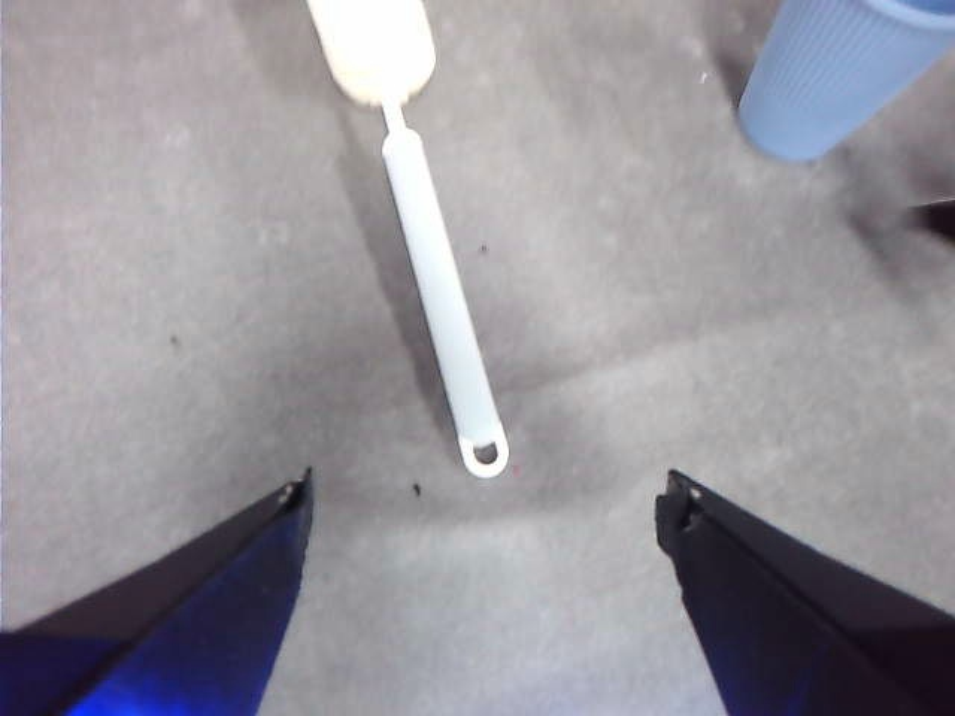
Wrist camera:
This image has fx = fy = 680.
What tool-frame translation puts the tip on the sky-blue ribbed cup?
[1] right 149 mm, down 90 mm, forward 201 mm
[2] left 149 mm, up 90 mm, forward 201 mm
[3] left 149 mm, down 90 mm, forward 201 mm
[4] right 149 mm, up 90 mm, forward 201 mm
[4]

